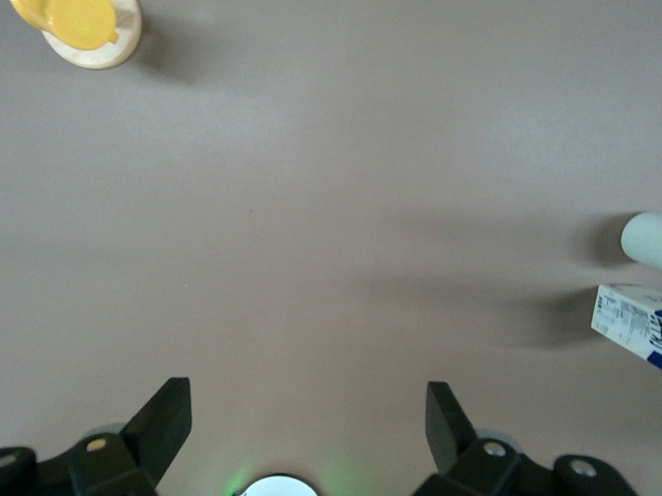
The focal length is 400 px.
the surface at (301, 385) depth = 65.2cm
viewer distance to the surface at (206, 357) = 64.2cm
the surface at (535, 241) depth (from camera) = 59.8cm
Euclidean distance the surface at (301, 385) to the surface at (339, 453) = 14.2cm
dist the surface at (303, 440) to the surface at (535, 241) = 49.3cm
the surface at (339, 453) distance to camera = 67.9cm
the surface at (303, 440) distance from viewpoint = 67.5cm
farther object (the surface at (320, 48) | the surface at (360, 456)) = the surface at (360, 456)
